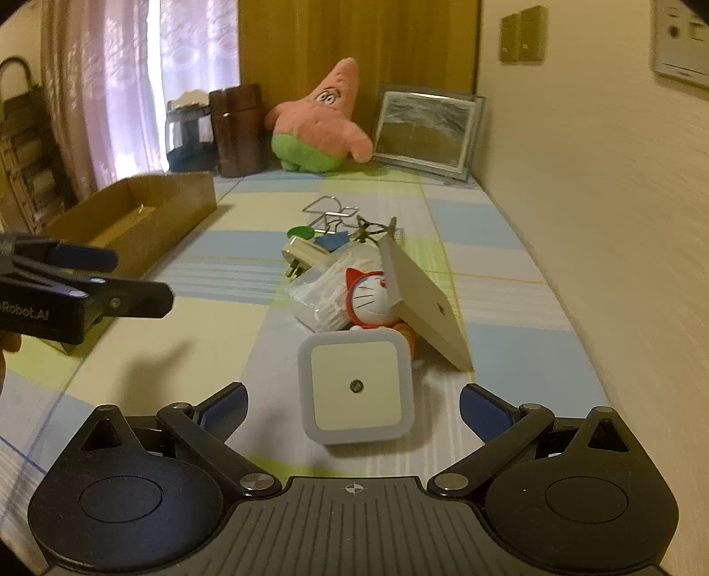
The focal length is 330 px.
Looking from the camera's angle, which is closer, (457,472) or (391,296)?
(457,472)

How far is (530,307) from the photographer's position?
0.299 m

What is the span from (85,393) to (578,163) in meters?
0.515

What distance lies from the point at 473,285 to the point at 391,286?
152mm

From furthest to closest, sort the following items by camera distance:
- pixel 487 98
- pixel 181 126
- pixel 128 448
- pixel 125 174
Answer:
pixel 125 174 → pixel 181 126 → pixel 487 98 → pixel 128 448

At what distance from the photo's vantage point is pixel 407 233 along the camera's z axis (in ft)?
1.344

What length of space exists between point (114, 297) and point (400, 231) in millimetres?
350

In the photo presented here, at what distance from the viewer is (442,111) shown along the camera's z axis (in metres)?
0.526

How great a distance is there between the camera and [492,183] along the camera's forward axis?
1.718ft

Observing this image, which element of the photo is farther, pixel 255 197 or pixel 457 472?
pixel 255 197

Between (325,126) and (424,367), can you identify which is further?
(325,126)

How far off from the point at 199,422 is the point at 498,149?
1.898ft

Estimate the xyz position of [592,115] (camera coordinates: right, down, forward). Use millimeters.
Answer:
(230, -183, 217)

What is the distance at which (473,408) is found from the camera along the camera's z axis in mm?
114

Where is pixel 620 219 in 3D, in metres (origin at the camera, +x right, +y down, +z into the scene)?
(0.223, -0.072, 0.203)

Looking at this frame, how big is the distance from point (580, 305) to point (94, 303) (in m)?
0.368

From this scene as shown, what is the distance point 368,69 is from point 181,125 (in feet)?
1.346

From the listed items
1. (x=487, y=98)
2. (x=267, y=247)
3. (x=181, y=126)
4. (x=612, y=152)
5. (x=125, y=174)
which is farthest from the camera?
(x=125, y=174)

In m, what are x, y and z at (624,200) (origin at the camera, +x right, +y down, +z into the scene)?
(0.224, -0.087, 0.195)

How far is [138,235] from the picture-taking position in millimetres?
326

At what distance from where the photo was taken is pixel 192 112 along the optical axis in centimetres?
54.8

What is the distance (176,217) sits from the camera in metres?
0.393

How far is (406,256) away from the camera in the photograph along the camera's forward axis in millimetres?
266
